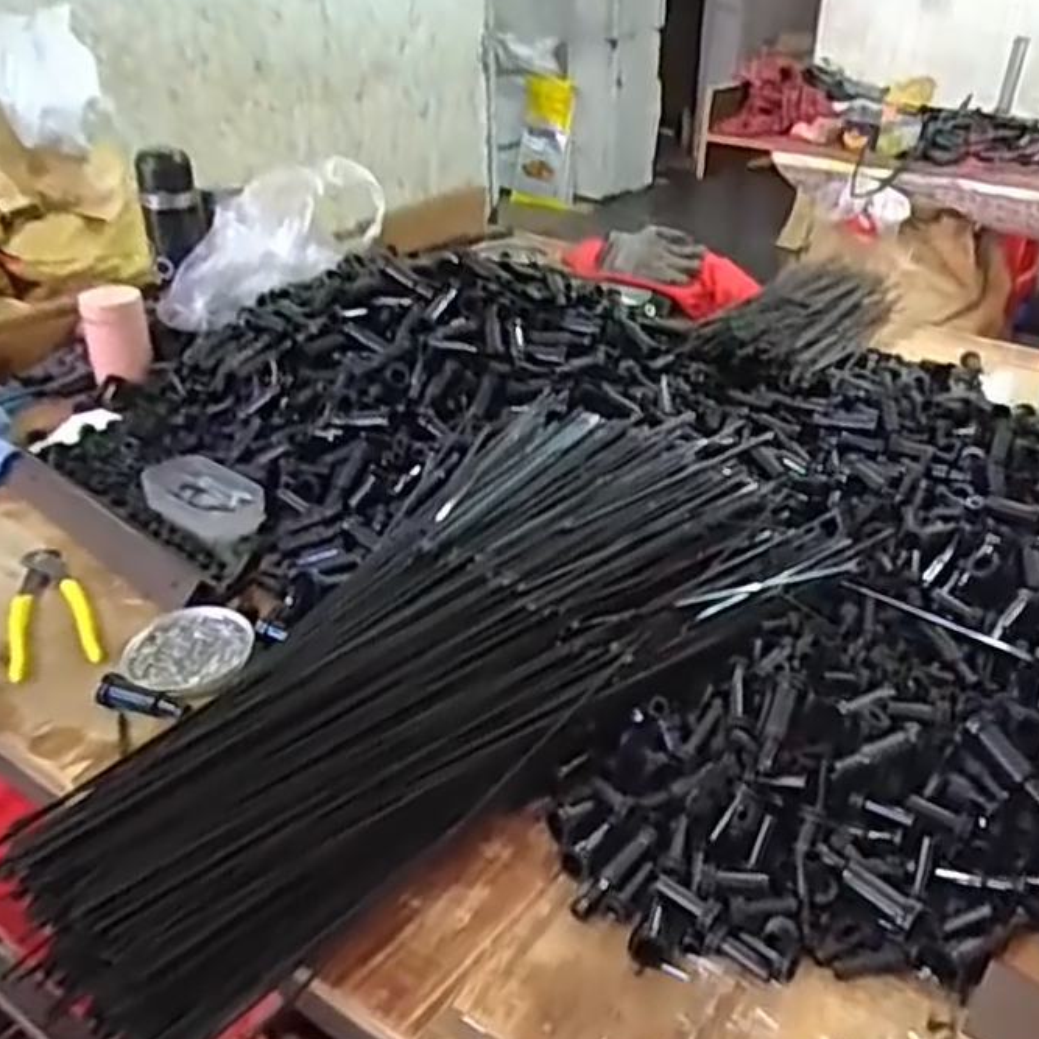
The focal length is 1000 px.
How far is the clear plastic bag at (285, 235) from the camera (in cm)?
113.5
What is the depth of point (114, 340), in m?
1.11
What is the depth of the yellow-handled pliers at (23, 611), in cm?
79.3
